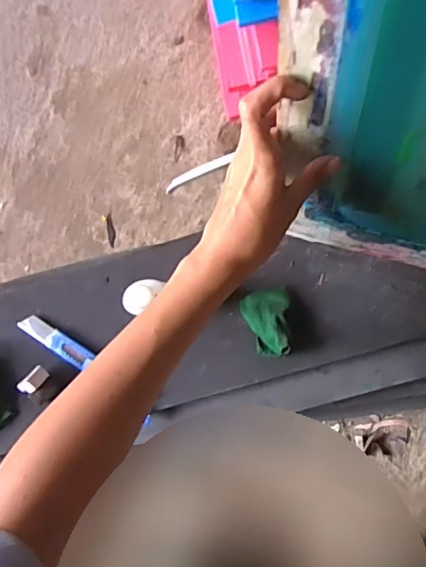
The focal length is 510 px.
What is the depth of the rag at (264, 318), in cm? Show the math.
Edge pixels: (265, 289), (265, 355)
Physical size ≈ 6.2 cm
Size in pixels = 355 - 289 = 66 px
Depth = focal length * physical size / size in pixels = 510 * 6.2 / 66 = 47.9 cm
